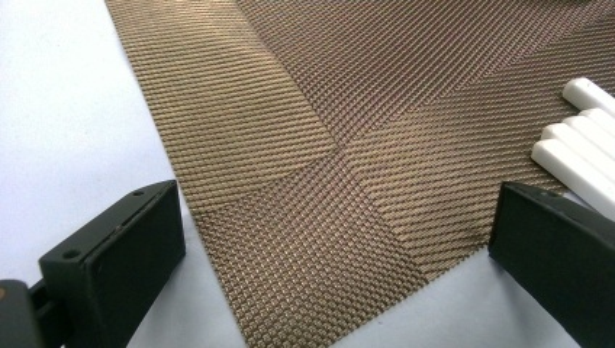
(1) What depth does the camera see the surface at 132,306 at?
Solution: 6.4 centimetres.
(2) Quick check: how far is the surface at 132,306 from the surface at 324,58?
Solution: 10.6 centimetres.
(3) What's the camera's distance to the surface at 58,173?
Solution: 10.5 centimetres.
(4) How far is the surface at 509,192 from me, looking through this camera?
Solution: 7.4 centimetres.
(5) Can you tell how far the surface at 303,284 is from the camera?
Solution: 8.9 centimetres.
